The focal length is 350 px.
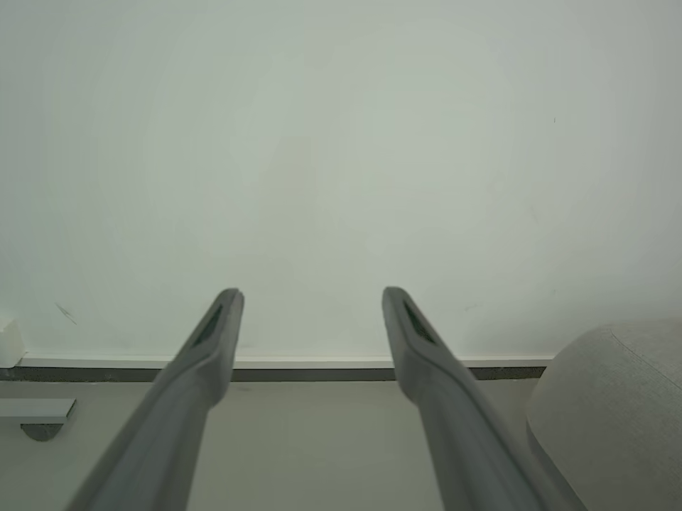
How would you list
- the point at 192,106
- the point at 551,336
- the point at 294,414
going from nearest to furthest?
the point at 192,106
the point at 294,414
the point at 551,336

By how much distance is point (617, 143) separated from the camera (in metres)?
0.68

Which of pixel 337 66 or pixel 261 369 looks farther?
pixel 261 369

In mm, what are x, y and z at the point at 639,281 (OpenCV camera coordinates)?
(691, 61, 840)

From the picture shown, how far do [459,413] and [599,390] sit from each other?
1.935ft

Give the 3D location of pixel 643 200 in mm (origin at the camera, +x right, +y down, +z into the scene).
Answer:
(614, -112, 744)

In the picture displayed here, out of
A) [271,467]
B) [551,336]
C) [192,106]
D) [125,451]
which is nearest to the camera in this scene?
[125,451]

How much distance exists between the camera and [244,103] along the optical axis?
0.53 m

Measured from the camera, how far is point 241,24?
0.49m

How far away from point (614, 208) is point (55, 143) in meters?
1.03

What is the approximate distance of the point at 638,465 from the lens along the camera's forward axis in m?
0.44

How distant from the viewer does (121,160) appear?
0.53m

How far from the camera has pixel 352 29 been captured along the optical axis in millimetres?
522

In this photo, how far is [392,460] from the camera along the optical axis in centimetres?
64.6

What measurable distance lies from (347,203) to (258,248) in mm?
181

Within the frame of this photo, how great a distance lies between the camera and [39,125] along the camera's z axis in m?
0.48

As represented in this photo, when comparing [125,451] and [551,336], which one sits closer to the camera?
[125,451]

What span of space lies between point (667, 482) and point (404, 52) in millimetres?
666

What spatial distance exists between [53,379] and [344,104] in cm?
79.6

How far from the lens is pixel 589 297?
0.83m

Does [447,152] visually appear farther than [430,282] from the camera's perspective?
No

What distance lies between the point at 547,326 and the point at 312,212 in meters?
0.63

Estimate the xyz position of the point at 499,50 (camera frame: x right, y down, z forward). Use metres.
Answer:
(0.249, -0.324, 0.574)
